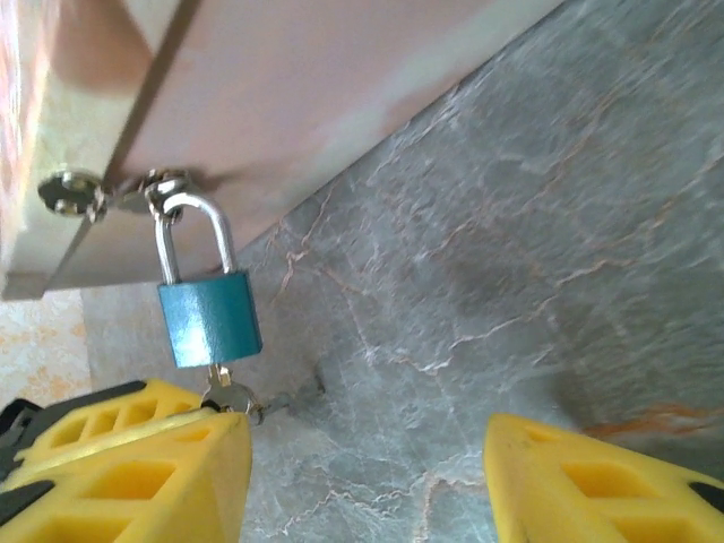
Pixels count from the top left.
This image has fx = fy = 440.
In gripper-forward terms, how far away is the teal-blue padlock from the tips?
3.3 centimeters.
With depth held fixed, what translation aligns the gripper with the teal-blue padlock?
4.3 centimeters to the left, then 0.9 centimeters up.
